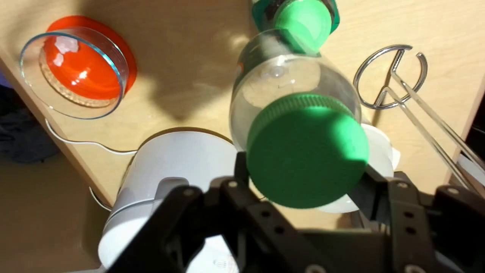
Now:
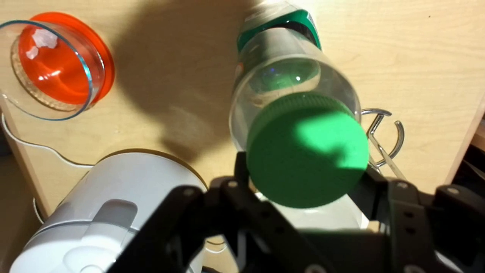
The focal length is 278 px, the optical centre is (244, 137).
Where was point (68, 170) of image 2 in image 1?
[116, 159]
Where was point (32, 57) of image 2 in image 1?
[59, 64]
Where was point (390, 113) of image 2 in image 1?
[411, 47]
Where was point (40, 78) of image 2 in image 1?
[71, 81]
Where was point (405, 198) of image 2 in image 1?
on the gripper
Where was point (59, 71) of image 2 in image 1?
[86, 71]
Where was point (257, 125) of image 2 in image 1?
moved
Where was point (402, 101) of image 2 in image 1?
[422, 31]
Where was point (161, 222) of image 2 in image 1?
on the gripper
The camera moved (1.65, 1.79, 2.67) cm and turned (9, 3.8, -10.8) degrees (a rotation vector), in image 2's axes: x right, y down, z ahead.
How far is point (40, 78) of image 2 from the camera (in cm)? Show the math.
Same point in image 1: (71, 81)
Lens distortion: small
With the camera's turn undone = (71, 81) rotated by (-9, -3.8, 10.8) degrees = (60, 90)
Disparity in x = 60 - 40 = 20 px
Pixels from centre = 60 - 244 = -184 px
Depth = (focal length * move right - pixels from centre * move ahead) / disparity = (278 * 1.65 - (-184) * 2.67) / 20 = (458.7 - (-491.28)) / 20 = 949.98 / 20 = 47.5 cm
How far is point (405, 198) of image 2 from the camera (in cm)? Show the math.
Same point in image 1: it moves with the camera, so can't triangulate
Depth by eye: about 11.3 cm
